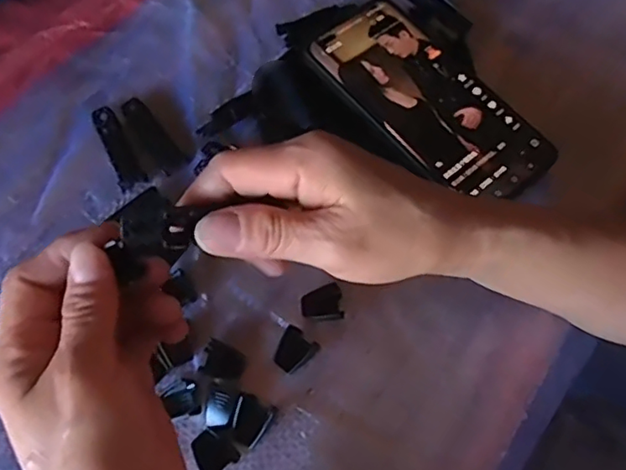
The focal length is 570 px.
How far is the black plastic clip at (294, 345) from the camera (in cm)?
31.4
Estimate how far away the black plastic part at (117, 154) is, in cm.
37.2
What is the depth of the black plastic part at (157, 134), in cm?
37.9
